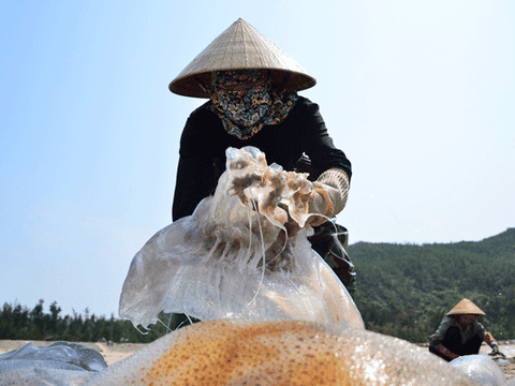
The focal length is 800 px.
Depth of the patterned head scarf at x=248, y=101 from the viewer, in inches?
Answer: 89.7 in
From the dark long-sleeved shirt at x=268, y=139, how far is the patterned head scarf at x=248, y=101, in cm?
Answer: 17.1 cm
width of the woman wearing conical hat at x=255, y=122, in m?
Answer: 0.537 m
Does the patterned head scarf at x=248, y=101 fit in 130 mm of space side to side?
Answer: no
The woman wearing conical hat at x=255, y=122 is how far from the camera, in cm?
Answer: 233.5 cm
